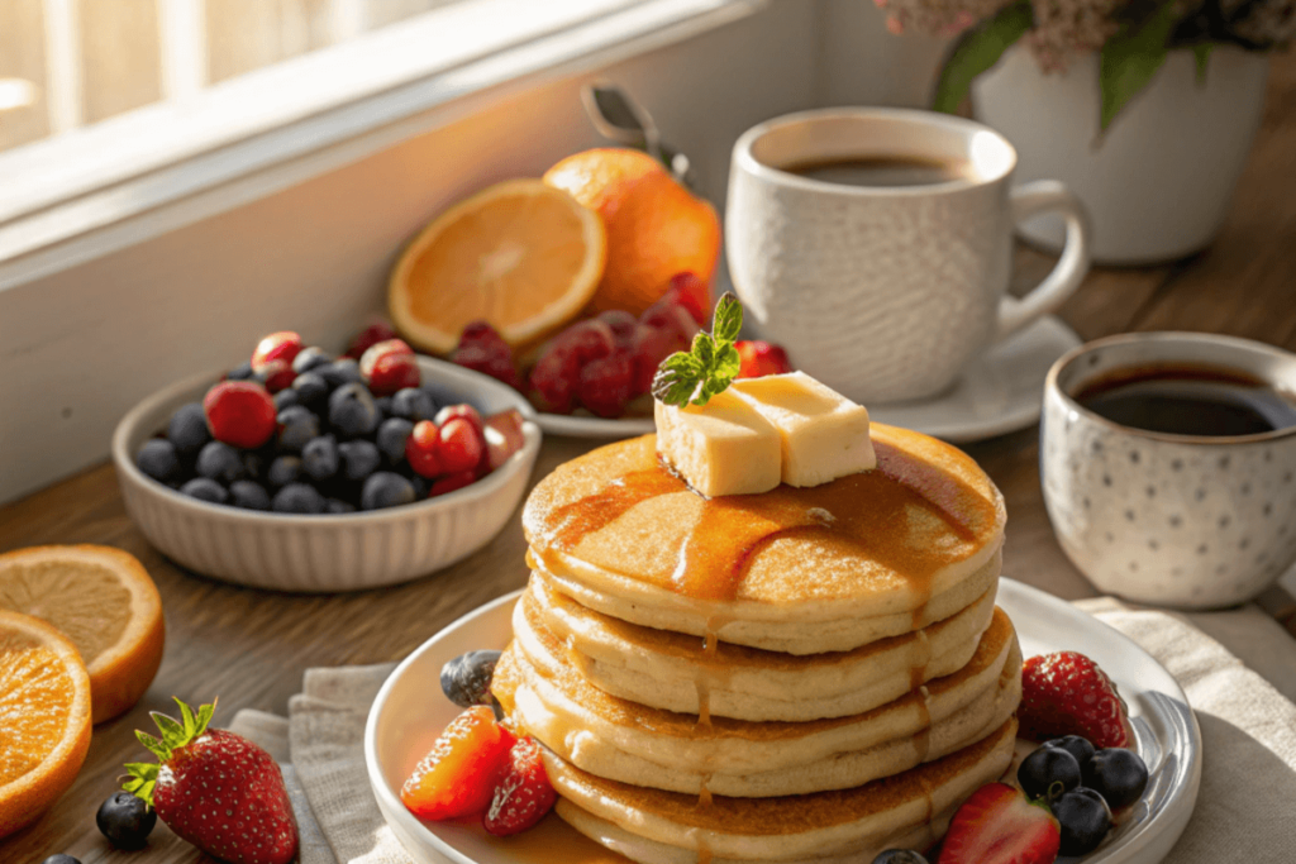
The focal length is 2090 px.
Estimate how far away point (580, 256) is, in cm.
72.4
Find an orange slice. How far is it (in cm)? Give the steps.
Pixel: (499, 266)
Endpoints: (390, 310), (600, 227)
Size in pixels = √((600 − 390)² + (310 − 227)²) = 226 px
True size ≈ 7.9 cm
Distance = focal length × true size / size in pixels = 2090 × 7.9 / 226 = 73.1 cm
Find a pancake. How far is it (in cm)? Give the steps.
Pixel: (749, 743)
Endpoints: (528, 731), (1014, 707)
Size in pixels = √((1014 − 528)² + (731 − 707)²) = 487 px
True size ≈ 11.6 cm
Distance = focal length × true size / size in pixels = 2090 × 11.6 / 487 = 49.8 cm
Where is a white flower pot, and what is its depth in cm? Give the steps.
Pixel: (1135, 153)
Endpoints: (977, 117), (1244, 158)
Size in pixels = √((1244 − 977)² + (158 − 117)²) = 270 px
True size ≈ 10.3 cm
Distance = focal length × true size / size in pixels = 2090 × 10.3 / 270 = 79.7 cm
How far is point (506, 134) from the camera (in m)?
0.775
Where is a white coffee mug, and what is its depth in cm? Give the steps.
Pixel: (887, 248)
Endpoints: (724, 227), (1082, 276)
Size in pixels = √((1082 − 724)² + (276 − 227)²) = 361 px
True size ≈ 11.9 cm
Distance = focal length × true size / size in pixels = 2090 × 11.9 / 361 = 68.9 cm
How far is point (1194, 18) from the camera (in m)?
0.768
